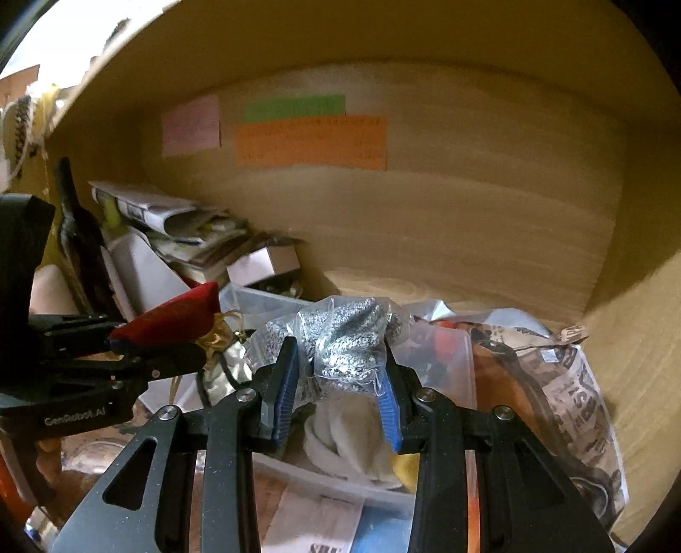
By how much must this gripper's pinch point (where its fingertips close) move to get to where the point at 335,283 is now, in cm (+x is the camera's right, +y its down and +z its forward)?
(0.1, -3.5, 24.1)

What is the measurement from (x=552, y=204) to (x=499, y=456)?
29.4 centimetres

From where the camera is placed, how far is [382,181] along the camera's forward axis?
0.279m

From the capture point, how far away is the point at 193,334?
0.480 feet

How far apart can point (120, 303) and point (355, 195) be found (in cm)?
33.7

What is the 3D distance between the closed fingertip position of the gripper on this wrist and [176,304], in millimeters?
105

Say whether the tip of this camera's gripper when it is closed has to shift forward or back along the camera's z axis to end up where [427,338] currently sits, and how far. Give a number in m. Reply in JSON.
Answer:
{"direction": "forward", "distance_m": 0.103}

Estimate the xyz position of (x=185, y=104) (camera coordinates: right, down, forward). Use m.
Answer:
(-0.235, -0.281, 0.295)

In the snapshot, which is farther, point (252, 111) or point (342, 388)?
point (252, 111)

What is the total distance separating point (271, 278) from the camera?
0.322 m

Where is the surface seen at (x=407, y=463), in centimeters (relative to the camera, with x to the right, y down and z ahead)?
(4.7, 11.5, 13.4)

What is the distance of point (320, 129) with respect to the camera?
0.269 m

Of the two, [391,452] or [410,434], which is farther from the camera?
[391,452]

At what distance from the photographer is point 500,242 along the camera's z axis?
10.25 inches

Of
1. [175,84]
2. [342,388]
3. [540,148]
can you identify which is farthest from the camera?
[175,84]

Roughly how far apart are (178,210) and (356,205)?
221 millimetres

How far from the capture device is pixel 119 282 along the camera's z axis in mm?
260

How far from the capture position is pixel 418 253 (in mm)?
307

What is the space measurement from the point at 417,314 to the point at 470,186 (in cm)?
18.1

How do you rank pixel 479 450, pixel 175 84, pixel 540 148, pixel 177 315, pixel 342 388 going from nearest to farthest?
pixel 479 450
pixel 342 388
pixel 177 315
pixel 540 148
pixel 175 84

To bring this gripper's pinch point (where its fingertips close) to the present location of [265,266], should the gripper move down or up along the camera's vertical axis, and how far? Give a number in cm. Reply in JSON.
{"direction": "up", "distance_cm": 5.6}

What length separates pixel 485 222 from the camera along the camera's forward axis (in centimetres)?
25.7

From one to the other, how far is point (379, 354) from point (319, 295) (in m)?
0.285

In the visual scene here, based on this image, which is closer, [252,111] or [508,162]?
[508,162]

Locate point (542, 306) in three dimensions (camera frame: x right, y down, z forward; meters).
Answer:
(0.280, 0.033, 0.270)

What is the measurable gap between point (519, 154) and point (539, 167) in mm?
28

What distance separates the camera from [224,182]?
34.8cm
